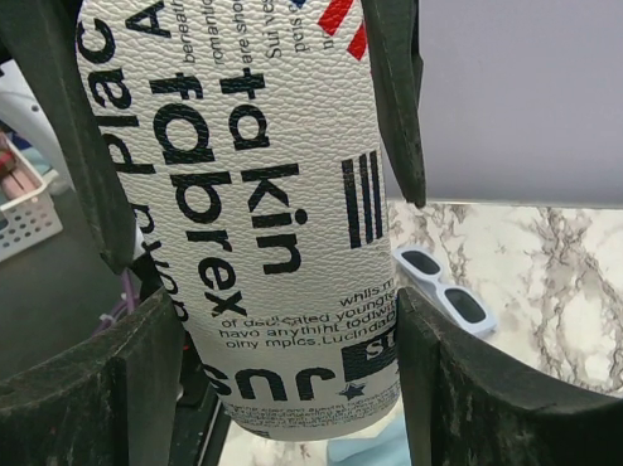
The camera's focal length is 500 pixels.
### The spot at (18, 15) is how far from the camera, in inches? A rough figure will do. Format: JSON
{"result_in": 5}

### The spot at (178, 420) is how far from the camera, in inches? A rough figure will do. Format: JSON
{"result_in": 4}

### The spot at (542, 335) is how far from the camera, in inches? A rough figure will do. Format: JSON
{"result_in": 20}

